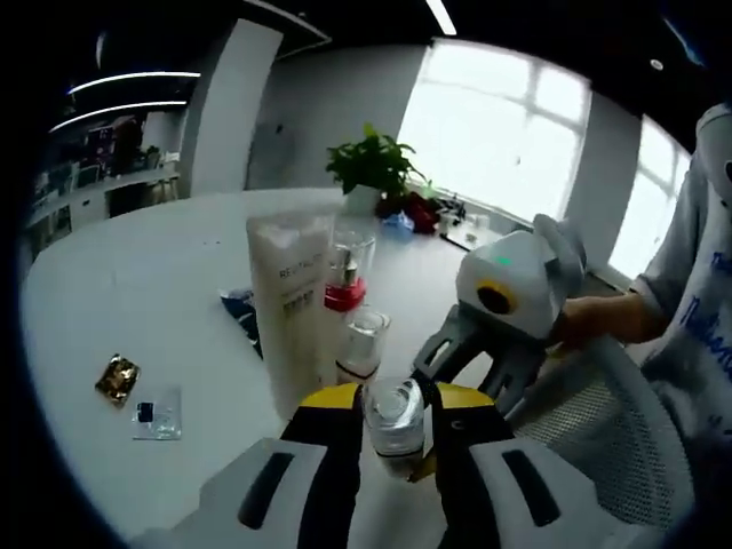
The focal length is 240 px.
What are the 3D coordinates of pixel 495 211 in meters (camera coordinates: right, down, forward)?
(0.949, -0.640, 1.976)

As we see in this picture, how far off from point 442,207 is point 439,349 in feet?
4.036

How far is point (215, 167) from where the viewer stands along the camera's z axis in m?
1.874

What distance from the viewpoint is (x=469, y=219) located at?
5.371 ft

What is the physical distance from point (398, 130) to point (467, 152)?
71.0 cm

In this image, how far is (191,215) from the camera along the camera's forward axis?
547mm

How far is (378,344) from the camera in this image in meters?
0.159

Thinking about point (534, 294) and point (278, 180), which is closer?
point (534, 294)

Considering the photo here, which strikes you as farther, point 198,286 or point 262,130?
point 262,130

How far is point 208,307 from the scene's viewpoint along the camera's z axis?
0.895ft

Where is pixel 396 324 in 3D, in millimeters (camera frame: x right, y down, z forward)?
(9, 64, 365)

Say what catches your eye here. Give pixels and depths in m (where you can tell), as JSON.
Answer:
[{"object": "clear sachet", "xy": [157, 414]}, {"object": "white table", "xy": [137, 286]}, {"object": "potted plant", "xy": [372, 166], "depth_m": 0.836}, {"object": "small white bottle", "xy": [395, 421]}, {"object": "small gold wrapper", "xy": [117, 378]}]

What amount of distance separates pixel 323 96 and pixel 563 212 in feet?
9.406

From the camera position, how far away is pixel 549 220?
0.127m

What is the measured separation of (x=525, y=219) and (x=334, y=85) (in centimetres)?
254.3

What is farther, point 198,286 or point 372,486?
point 198,286

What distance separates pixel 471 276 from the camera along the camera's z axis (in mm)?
143

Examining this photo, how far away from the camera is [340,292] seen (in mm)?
162
